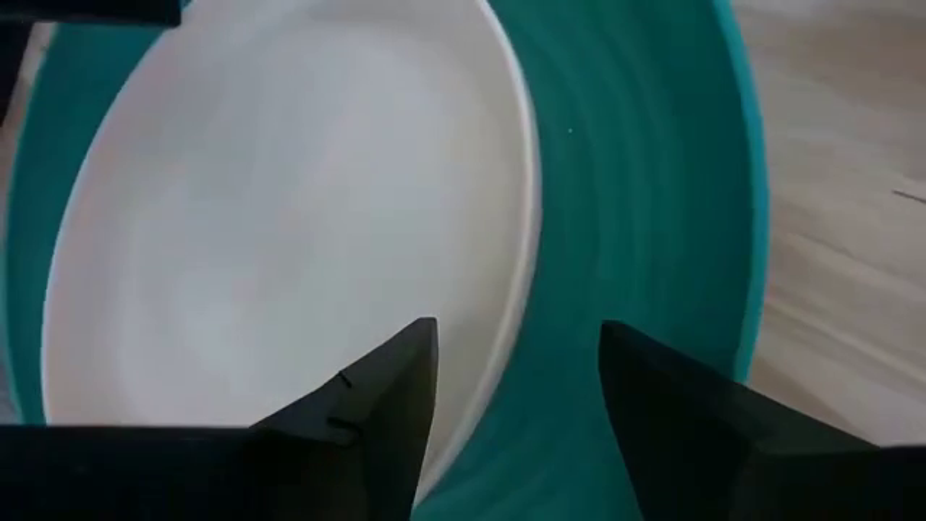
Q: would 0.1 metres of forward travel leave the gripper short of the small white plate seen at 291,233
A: No
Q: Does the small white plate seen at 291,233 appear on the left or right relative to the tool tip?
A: Left
